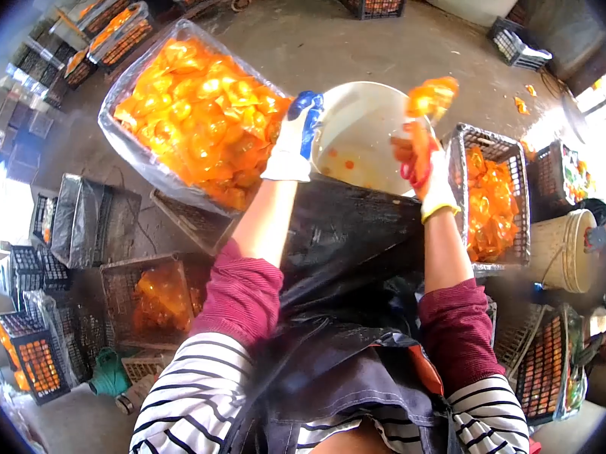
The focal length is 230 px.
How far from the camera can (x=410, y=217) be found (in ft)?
1.19

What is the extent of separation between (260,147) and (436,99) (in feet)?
1.28

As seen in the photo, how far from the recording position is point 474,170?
62.0 cm

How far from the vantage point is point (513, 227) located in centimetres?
55.1

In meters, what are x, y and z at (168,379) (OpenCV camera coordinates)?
(-0.114, 0.130, 0.142)

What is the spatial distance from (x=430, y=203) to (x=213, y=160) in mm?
462

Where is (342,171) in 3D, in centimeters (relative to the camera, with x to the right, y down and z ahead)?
(14.1, -19.7, 80.5)

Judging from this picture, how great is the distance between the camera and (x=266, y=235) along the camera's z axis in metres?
0.32

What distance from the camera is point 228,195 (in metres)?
0.54

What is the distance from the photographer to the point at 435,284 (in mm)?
299

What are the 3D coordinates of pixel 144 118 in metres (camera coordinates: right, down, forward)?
(-0.355, -0.240, 0.391)

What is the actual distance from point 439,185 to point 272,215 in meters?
0.26

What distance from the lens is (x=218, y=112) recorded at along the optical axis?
18.24 inches

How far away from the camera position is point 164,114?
16.18 inches

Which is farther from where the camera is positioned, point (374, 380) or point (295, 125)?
point (295, 125)

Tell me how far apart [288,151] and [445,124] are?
98.0 cm

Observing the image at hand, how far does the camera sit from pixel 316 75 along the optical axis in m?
0.90

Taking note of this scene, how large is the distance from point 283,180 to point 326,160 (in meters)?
0.49

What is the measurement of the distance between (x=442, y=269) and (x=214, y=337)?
311 millimetres
